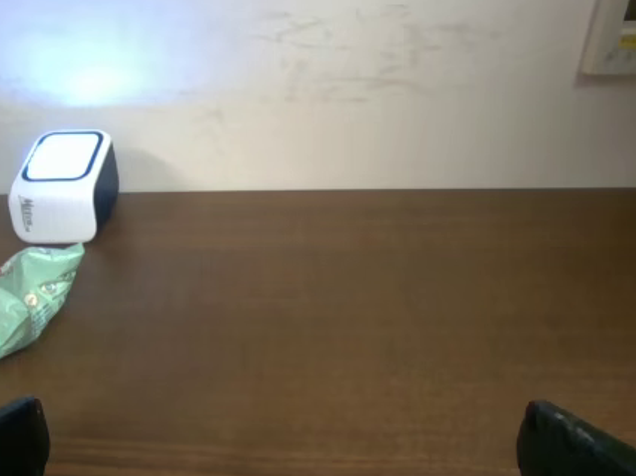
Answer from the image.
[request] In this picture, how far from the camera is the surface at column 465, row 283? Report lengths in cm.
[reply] 45.0 centimetres
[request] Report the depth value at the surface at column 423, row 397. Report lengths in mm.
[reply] 327 millimetres
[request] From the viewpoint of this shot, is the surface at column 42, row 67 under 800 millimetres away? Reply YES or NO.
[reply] YES
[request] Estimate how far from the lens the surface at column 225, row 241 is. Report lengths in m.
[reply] 0.510 metres
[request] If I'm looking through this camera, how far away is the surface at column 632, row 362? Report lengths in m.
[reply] 0.364 metres
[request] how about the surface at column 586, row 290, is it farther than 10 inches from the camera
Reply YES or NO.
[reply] YES
